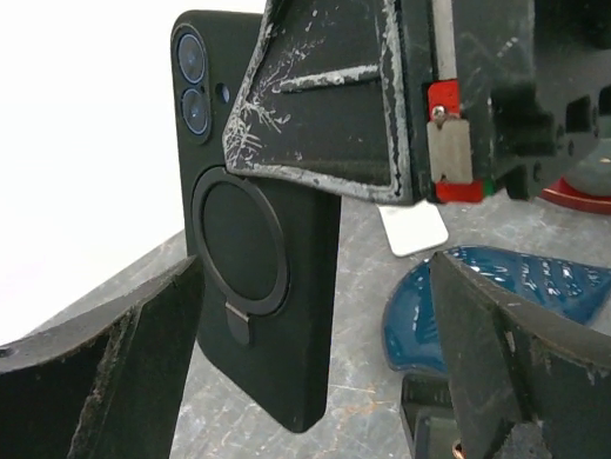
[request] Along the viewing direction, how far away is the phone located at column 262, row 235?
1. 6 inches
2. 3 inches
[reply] 1
